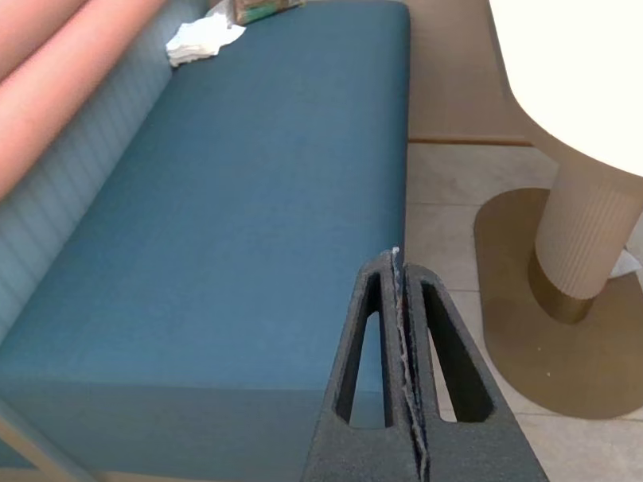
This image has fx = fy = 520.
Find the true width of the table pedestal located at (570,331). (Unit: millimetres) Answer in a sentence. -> From the image, the width of the table pedestal located at (570,331) is estimated at 398 millimetres.
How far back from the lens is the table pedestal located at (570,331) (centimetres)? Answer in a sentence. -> The depth of the table pedestal located at (570,331) is 119.3 centimetres.
